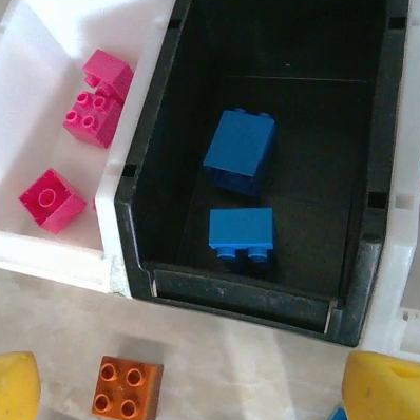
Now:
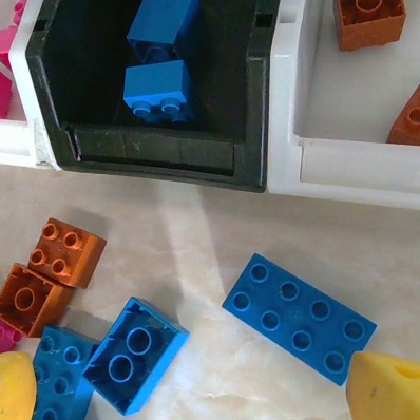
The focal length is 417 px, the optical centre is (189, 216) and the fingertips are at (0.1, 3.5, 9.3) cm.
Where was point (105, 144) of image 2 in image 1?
[186, 284]
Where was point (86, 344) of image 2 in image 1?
out of view
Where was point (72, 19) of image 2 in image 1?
[156, 158]
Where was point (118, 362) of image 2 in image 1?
out of view
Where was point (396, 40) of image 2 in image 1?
out of view
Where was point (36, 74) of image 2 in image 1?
[123, 220]
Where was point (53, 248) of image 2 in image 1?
[116, 390]
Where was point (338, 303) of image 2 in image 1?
out of view
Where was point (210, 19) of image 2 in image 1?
[282, 138]
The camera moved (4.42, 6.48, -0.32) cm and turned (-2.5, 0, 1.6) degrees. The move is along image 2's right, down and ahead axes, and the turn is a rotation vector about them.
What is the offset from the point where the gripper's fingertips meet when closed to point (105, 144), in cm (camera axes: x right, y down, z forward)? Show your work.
Match in image 1: (186, 284)
Lens distortion: small
Corrected for the turn = (186, 284) rotated by (2.5, 0, -1.6) degrees = (188, 266)
Disparity in y = 266 − 144 = 122 px
Pixels from centre = 266 − 216 = 50 px
Depth = (focal length × move down − pixels from centre × move ahead) / disparity = (417 × 6.48 − 50 × (-0.32)) / 122 = (2702.16 − (-16)) / 122 = 2718.16 / 122 = 22.3 cm
Right of the camera = (x − centre x) × depth / focal length = (105 − 189) × 22.3 / 417 = -4.5 cm
Down from the camera = (y − centre y) × depth / focal length = (144 − 216) × 22.3 / 417 = -3.9 cm
Offset = (right, down, depth) − fingertips = (-4.5, -3.9, 22.3) − (0.1, 3.5, 9.3) = (-4.6, -7.4, 13.0) cm
Between the fingers? no
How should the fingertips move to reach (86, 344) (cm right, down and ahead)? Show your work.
Match in image 1: out of view, so can't triangulate
Depth by eye ≈ 21.7 cm
Right of the camera = (x − centre x) × depth / focal length = (86 − 189) × 21.7 / 417 = -5.4 cm
Down from the camera = (y − centre y) × depth / focal length = (344 − 216) × 21.7 / 417 = 6.7 cm
Offset = (right, down, depth) − fingertips = (-5.4, 6.7, 21.7) − (0.1, 3.5, 9.3) = (-5.5, 3.2, 12.4) cm
Between the fingers? no
